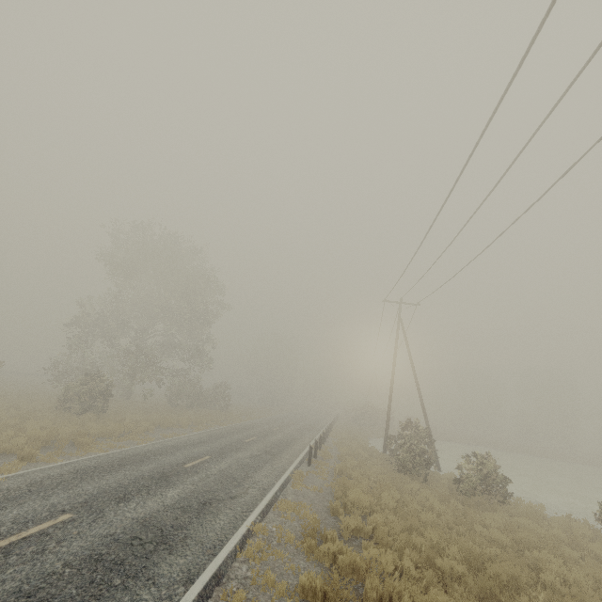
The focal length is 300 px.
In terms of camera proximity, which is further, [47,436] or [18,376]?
[18,376]

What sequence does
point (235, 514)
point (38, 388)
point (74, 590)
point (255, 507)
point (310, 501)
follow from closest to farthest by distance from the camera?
point (74, 590) → point (235, 514) → point (255, 507) → point (310, 501) → point (38, 388)

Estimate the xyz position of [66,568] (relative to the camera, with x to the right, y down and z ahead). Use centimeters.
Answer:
(-399, 455, 511)

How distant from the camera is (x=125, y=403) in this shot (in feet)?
99.3

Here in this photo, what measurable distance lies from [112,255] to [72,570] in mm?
30557

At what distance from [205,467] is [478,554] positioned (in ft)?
31.0

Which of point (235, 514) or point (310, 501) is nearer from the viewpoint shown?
point (235, 514)

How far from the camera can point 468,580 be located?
21.7 feet

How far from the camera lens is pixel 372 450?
2281cm

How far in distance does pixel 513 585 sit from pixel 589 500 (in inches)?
800

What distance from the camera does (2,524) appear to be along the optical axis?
6.10 m

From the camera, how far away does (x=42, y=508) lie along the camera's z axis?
275 inches

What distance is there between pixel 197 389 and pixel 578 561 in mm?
32047

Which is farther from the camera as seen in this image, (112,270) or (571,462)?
(571,462)

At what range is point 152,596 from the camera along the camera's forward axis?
4.87 metres

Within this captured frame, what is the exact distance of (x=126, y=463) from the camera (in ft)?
36.8

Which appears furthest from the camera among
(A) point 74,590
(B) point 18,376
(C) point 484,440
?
(C) point 484,440

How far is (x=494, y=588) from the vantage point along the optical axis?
6.35 metres

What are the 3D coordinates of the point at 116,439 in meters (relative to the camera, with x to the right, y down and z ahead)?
(-9.24, 6.94, 15.05)
